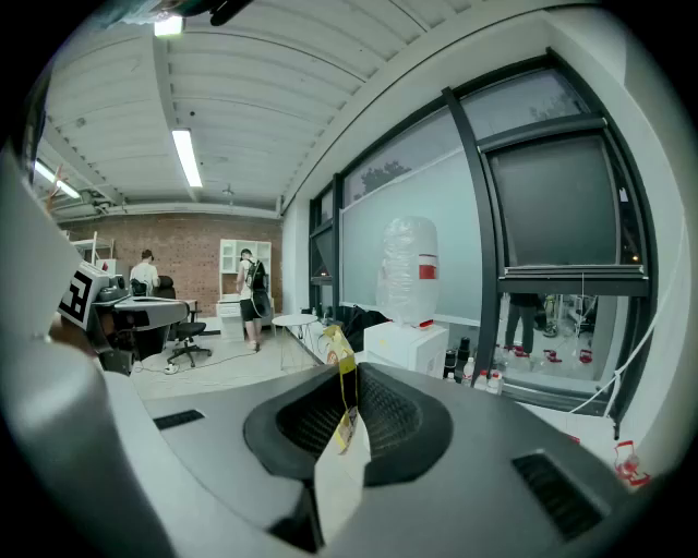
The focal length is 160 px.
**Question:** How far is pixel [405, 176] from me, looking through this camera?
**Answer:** Maybe 4.5 feet.

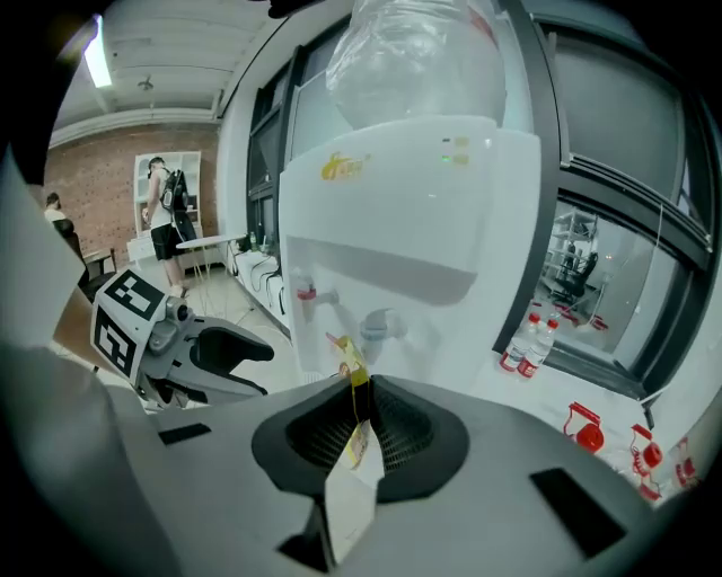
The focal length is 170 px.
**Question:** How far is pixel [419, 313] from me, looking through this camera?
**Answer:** Maybe 0.5 feet.

